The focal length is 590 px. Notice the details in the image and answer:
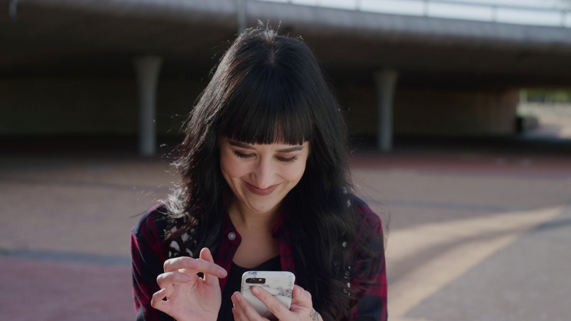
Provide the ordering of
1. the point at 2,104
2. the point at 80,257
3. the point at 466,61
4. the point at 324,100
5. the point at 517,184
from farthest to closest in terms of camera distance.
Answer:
1. the point at 2,104
2. the point at 466,61
3. the point at 517,184
4. the point at 80,257
5. the point at 324,100

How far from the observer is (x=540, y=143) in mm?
32719

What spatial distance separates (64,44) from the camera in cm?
1783

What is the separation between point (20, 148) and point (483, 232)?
61.9 feet

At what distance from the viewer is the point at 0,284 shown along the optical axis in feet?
18.3

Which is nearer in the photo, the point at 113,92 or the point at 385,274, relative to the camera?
the point at 385,274

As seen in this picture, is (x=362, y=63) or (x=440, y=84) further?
(x=440, y=84)

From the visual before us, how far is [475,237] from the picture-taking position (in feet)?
26.2

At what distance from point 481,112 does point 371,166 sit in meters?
24.9

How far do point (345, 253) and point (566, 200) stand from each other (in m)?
10.7

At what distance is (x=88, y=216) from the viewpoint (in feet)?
30.3

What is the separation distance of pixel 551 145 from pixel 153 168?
23.0 metres

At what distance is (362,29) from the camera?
18.7 m

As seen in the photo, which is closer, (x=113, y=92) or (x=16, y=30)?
(x=16, y=30)

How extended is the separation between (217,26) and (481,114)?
91.9ft

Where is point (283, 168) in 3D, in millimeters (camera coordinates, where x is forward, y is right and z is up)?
(1958, -8, -26)

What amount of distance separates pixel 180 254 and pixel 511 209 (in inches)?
367

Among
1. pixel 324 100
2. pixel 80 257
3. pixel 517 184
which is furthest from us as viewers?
pixel 517 184

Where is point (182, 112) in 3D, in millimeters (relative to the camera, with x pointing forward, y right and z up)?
(32531, -5651, 2660)

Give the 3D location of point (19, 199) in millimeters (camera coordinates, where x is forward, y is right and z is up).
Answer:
(10688, -4804, -705)

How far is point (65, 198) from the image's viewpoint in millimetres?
10922

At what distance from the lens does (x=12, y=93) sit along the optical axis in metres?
30.0

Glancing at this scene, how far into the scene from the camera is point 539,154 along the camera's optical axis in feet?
79.2
